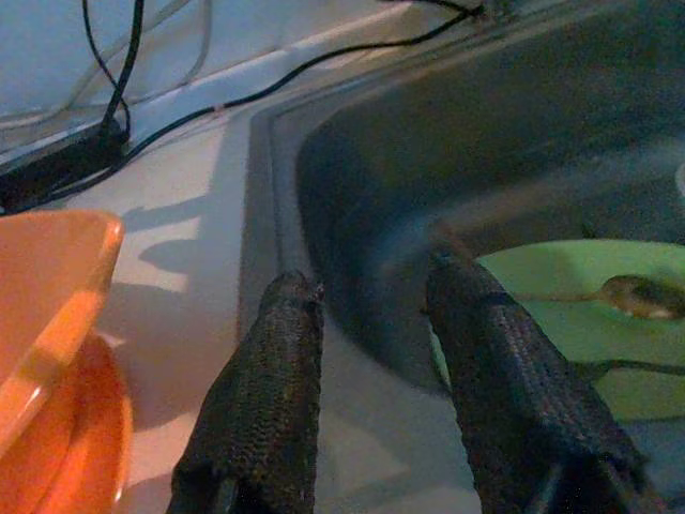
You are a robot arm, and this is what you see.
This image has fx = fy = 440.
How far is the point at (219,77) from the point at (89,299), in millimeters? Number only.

404

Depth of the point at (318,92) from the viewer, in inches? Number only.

16.6

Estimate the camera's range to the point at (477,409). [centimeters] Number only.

7.0

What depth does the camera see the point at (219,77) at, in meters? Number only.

0.454

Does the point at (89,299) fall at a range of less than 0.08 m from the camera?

Nope

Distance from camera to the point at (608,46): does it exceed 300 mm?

Yep

